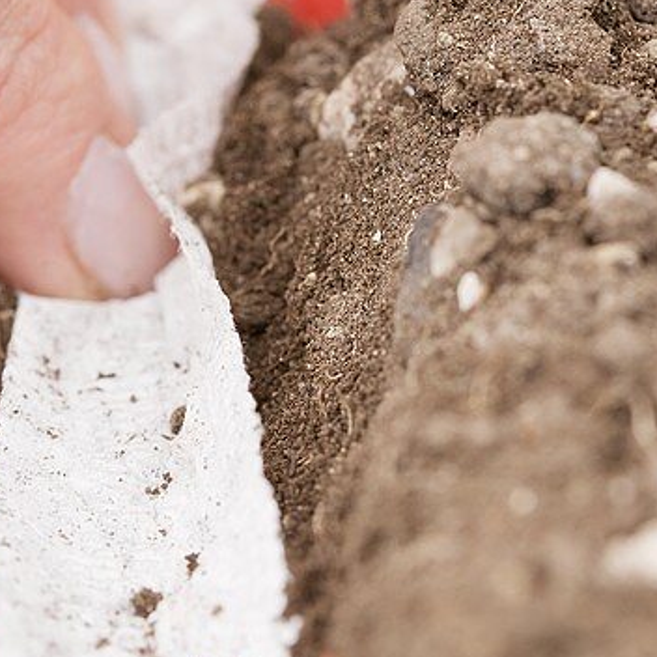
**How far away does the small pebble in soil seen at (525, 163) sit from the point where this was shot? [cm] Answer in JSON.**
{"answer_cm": 21.1}

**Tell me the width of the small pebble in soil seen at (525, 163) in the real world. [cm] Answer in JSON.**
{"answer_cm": 0.7}

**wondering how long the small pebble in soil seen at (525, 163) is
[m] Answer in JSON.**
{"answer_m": 0.010}

